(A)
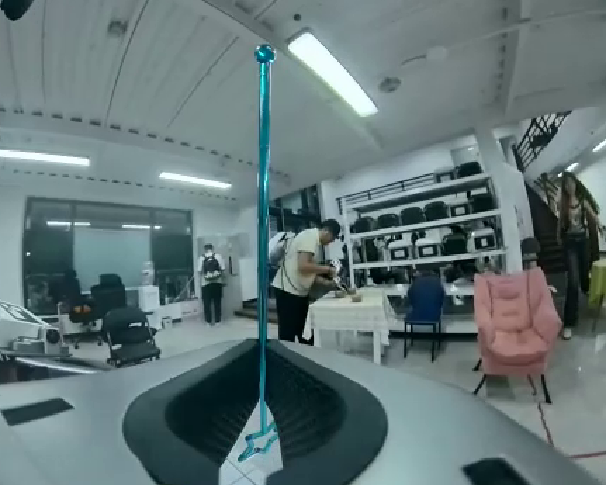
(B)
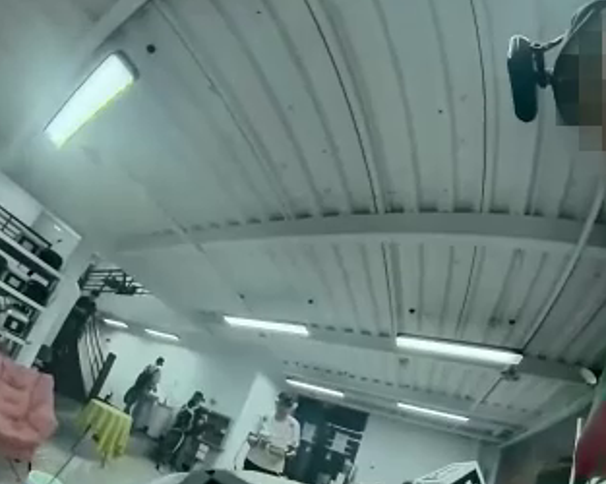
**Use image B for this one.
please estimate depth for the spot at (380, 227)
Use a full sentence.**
The camera is separated from the spot at (380, 227) by 2.30 m.

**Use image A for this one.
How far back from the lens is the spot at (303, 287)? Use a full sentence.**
Measured from the camera, the spot at (303, 287) is 2.09 m away.

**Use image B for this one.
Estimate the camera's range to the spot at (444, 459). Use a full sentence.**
Relative to the camera, the spot at (444, 459) sits at a depth of 4.64 m.

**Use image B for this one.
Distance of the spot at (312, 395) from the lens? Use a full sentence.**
In camera coordinates, the spot at (312, 395) has a depth of 5.26 m.

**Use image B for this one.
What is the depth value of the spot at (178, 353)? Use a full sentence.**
Measured from the camera, the spot at (178, 353) is 4.59 m away.

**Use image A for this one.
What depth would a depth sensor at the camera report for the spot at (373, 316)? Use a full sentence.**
The spot at (373, 316) has a depth from the camera of 1.62 m.

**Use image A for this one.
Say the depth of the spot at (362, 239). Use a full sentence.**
The spot at (362, 239) has a depth from the camera of 3.28 m.

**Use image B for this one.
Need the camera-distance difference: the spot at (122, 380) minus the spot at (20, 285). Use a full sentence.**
The depth of the spot at (122, 380) exceeds that of the spot at (20, 285) by 1.97 m.

